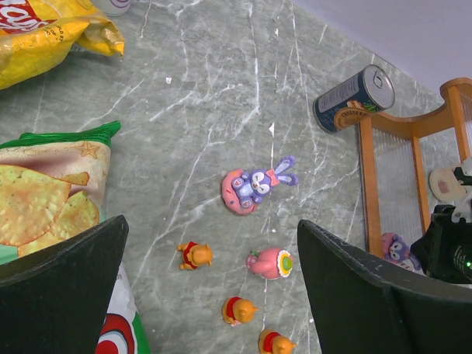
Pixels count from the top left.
* **gripper advance to level with the bunny at (x=251, y=186):** 0.176 m
* **claw tip to the tin can at (x=366, y=95) distance:** 0.405 m
* **the bunny at (x=251, y=186) left-right relation to gripper:** right
